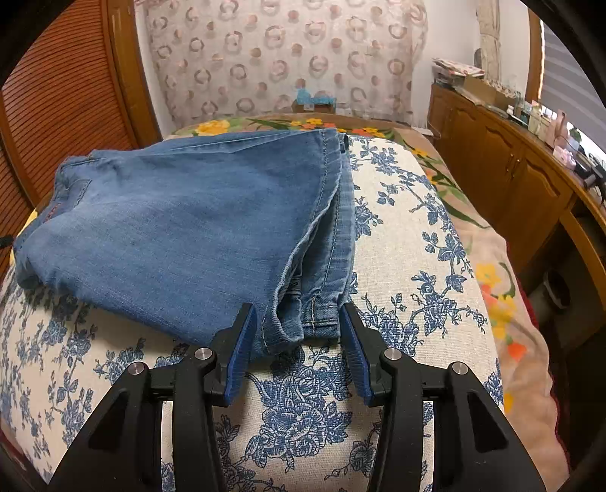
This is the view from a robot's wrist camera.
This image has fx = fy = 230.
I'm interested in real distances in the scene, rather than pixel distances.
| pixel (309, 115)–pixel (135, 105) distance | 146.0 cm |
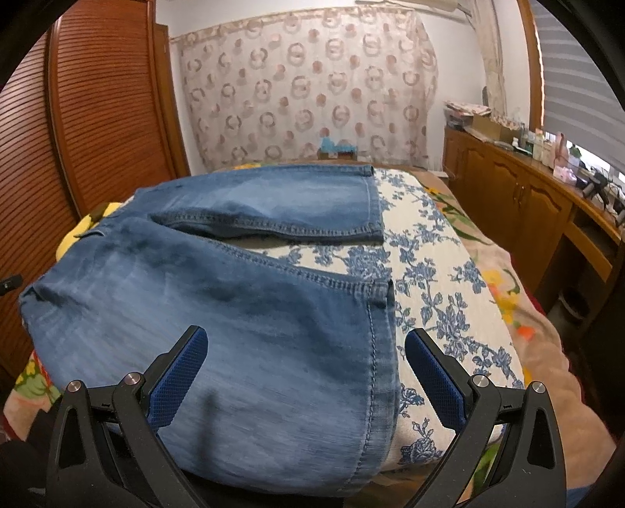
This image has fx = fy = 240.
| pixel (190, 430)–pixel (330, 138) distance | 216.4 cm |
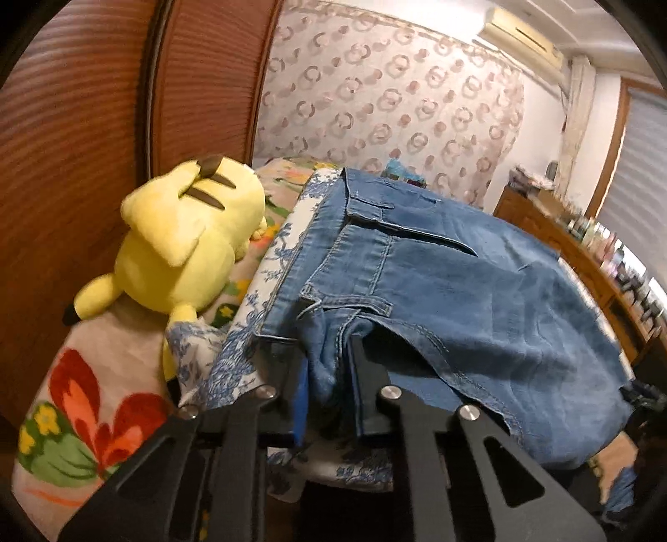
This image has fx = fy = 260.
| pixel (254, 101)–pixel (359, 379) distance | 125.4 cm |
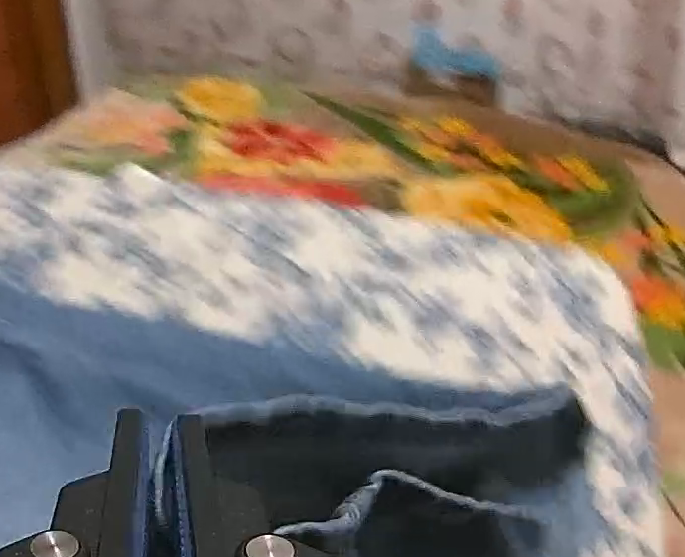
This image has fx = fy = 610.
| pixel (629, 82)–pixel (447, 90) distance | 68.4 cm |
